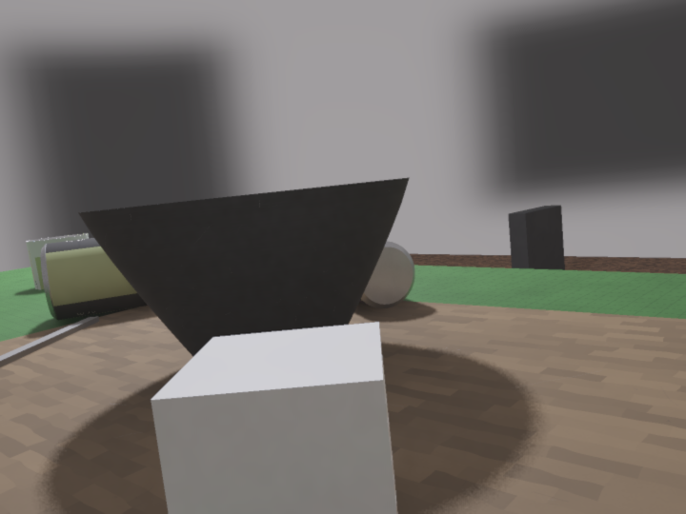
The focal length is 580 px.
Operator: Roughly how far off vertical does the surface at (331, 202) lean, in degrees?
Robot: 22
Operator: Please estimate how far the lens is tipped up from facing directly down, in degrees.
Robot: 83
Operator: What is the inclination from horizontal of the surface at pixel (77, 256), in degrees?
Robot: 51
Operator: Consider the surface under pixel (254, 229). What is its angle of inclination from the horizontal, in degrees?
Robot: 64
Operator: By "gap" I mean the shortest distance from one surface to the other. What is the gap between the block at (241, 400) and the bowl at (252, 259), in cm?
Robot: 8.0
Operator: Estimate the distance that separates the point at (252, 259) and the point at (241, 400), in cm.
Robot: 14.0
